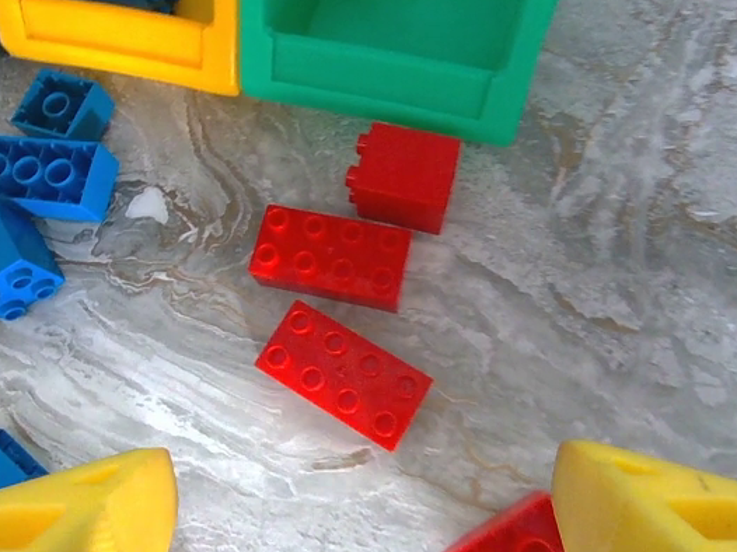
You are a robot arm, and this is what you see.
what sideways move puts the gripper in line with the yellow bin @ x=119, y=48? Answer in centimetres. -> That's 10.9 cm left.
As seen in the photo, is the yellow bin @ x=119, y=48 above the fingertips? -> Yep.
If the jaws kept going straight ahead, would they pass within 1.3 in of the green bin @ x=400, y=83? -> Nope.
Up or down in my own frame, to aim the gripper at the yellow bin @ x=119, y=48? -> Go up.
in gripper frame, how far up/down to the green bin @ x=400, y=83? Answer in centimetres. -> Go 4.4 cm up.
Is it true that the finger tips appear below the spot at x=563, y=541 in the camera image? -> Nope.
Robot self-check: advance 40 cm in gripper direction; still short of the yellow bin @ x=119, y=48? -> Nope.
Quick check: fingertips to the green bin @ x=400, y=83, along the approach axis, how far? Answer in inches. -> The green bin @ x=400, y=83: 6.6 in.
